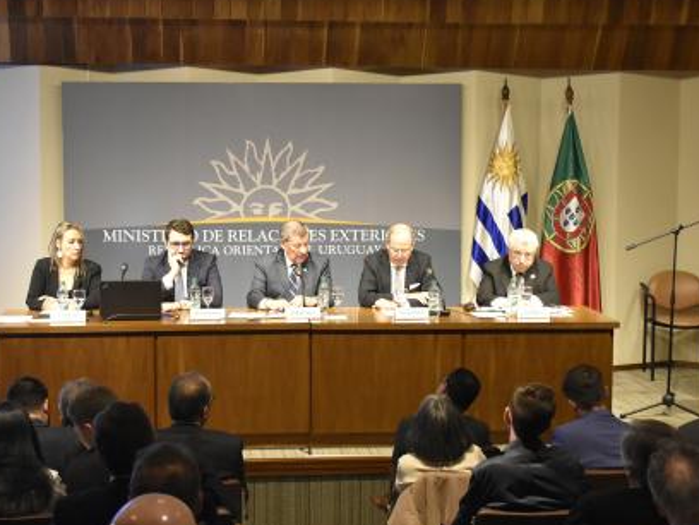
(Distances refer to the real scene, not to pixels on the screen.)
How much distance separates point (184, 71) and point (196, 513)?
592 cm

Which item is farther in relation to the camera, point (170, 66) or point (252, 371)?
point (170, 66)

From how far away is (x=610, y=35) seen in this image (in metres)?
7.49

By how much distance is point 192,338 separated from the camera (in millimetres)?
6657

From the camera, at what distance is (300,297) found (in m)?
7.08

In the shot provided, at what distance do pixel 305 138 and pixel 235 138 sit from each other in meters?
0.47

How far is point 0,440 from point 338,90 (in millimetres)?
5508

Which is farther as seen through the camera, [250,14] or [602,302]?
[602,302]

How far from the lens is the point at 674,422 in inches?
302

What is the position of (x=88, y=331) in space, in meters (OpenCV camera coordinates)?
(-1.23, 0.33, 6.60)

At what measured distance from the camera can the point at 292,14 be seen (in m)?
7.39

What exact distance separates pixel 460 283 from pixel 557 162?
110 centimetres

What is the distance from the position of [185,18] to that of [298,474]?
8.36ft

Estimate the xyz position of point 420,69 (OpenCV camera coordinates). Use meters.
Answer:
(0.49, -1.32, 9.58)

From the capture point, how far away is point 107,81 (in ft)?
30.5

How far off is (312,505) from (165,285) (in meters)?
1.66

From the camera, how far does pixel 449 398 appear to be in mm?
5332

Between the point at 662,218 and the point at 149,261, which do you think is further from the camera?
the point at 662,218

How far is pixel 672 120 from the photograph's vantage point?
9.99 metres

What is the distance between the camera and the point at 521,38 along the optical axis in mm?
7585

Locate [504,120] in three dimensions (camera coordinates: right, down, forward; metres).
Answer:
(1.06, -0.97, 9.57)
